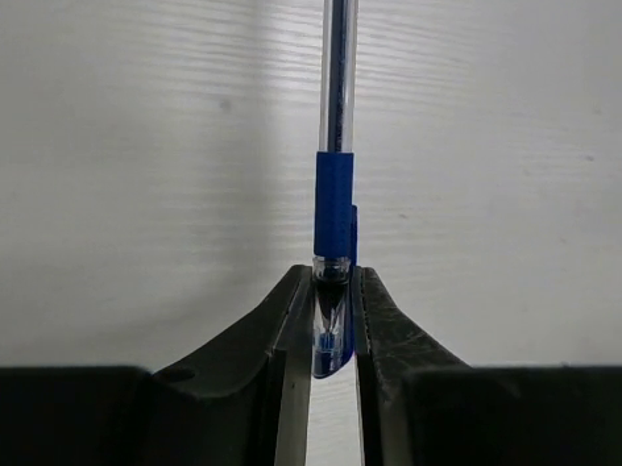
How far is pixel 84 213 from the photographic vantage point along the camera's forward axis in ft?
0.550

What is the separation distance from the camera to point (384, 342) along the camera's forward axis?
8.8cm

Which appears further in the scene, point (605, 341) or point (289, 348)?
point (605, 341)

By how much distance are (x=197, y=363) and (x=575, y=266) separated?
8.34 inches

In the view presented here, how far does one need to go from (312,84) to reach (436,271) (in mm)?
91

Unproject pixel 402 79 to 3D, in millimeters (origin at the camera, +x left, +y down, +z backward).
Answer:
(-36, -60, -198)

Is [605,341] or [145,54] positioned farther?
[605,341]

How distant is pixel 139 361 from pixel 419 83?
0.145 meters

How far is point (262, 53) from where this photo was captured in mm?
180

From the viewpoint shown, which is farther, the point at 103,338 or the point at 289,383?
the point at 103,338

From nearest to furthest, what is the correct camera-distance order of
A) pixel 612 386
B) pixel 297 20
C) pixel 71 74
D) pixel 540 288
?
1. pixel 612 386
2. pixel 71 74
3. pixel 297 20
4. pixel 540 288

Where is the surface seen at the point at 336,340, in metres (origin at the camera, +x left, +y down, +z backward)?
(-0.008, 0.031, -0.150)

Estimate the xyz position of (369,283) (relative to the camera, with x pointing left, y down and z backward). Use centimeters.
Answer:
(-1.4, 1.2, -12.3)

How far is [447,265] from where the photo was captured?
0.213 meters

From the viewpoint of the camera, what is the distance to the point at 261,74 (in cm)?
18.1

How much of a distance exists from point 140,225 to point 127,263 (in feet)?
0.043

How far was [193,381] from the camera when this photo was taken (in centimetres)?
7.1

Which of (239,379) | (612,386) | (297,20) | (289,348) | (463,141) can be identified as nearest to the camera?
(612,386)

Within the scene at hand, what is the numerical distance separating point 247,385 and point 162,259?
0.119 metres

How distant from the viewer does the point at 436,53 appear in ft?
0.661

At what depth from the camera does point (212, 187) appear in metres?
0.179

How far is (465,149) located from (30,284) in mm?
165

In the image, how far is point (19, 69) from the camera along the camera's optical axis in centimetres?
15.8
